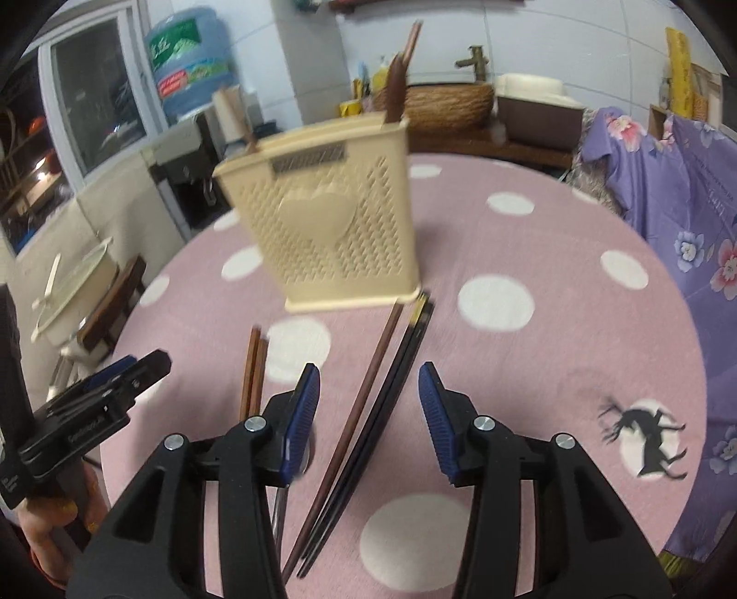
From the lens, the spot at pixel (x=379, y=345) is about 22.4 cm away.
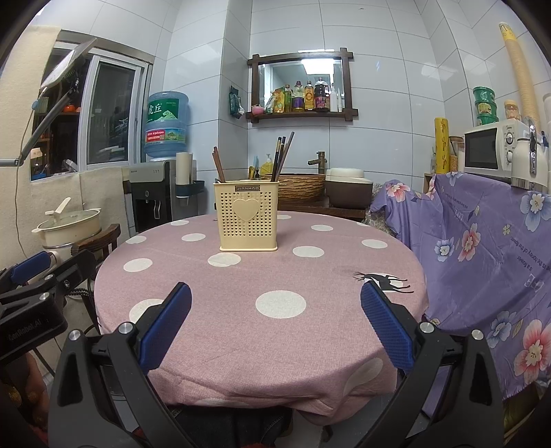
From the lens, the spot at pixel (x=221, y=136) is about 114.7 cm away.
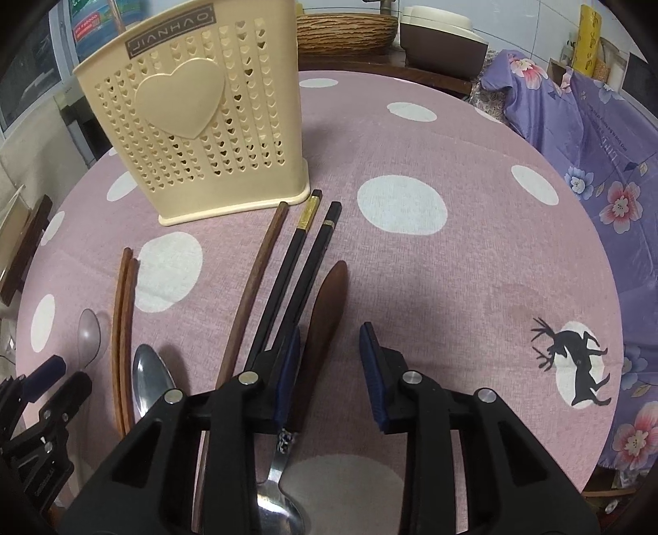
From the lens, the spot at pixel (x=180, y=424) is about 5.3 cm away.
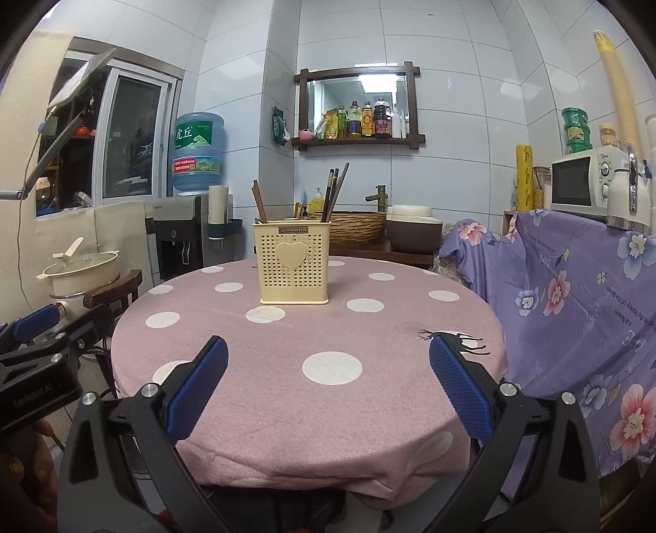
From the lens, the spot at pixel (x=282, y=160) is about 133.1 cm away.
